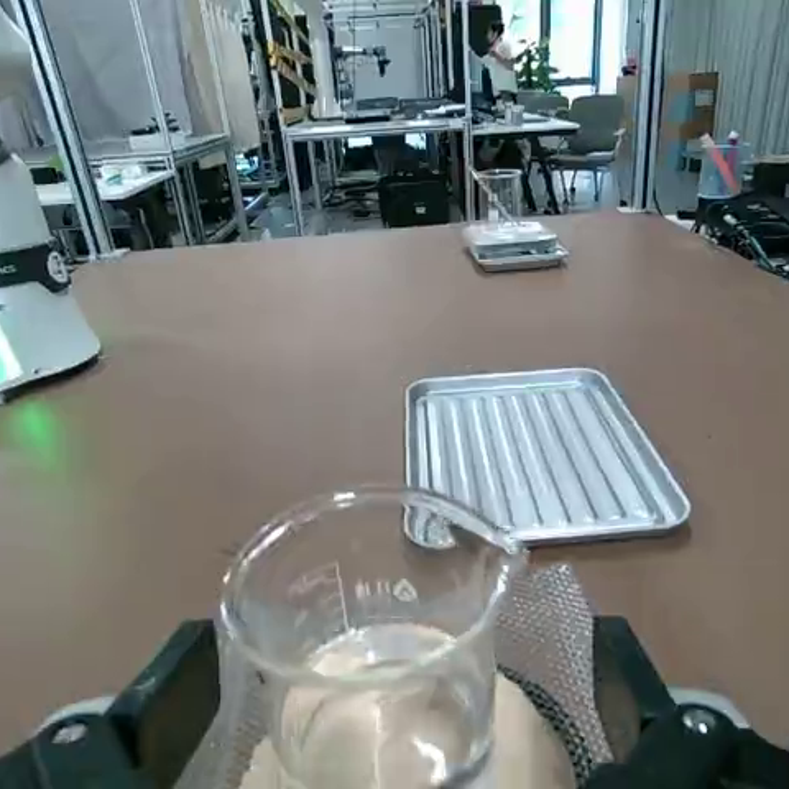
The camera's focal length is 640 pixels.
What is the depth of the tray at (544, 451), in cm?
50.9
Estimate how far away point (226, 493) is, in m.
0.507
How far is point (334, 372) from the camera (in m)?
0.708
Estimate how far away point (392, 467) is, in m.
0.525
